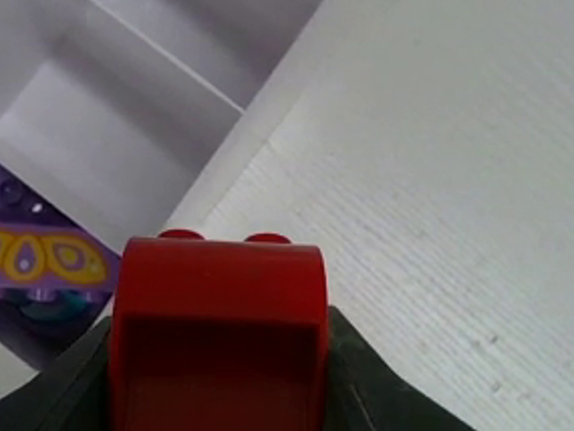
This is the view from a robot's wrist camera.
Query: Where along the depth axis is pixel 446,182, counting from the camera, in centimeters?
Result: 32.4 centimeters
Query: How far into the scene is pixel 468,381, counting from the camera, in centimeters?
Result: 31.8 centimeters
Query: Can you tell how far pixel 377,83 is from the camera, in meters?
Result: 0.326 meters
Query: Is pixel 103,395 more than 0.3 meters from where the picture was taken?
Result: no
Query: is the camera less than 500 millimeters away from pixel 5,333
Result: yes
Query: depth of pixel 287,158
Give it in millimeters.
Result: 321 millimeters
